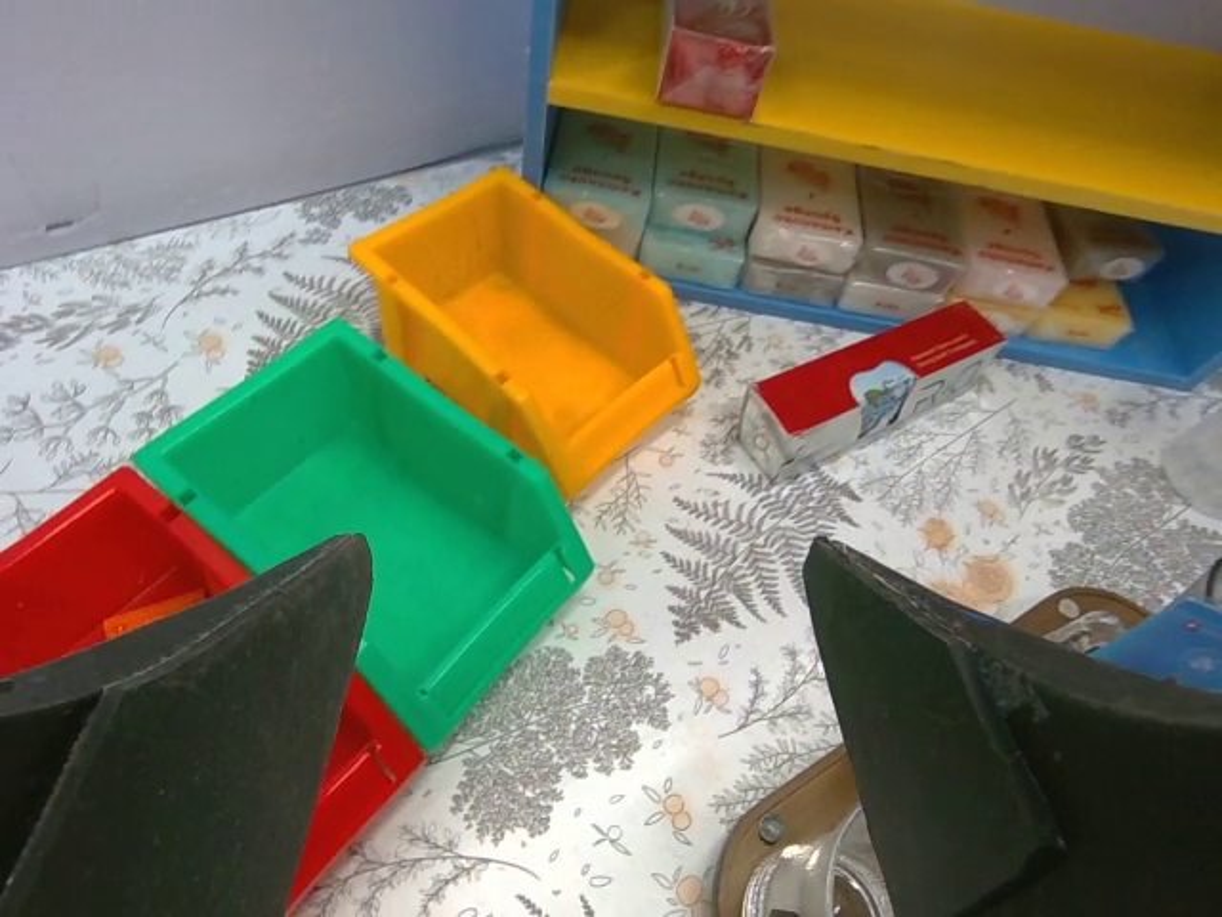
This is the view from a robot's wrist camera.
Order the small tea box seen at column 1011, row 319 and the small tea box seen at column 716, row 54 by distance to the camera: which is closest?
the small tea box seen at column 716, row 54
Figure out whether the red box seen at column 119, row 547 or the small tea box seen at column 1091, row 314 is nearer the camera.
the red box
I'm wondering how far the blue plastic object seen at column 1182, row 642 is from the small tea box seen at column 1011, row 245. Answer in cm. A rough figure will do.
about 34cm
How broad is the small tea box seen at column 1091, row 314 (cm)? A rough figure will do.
about 5cm
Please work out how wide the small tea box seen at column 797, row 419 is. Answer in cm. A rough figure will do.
about 6cm
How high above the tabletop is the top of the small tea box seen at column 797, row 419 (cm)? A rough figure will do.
about 5cm
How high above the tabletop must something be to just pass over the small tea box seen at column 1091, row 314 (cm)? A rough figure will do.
about 4cm
